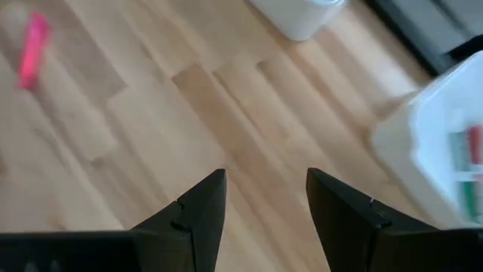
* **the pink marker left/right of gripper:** left
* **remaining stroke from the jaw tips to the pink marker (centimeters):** 18.5
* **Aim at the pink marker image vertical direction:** up
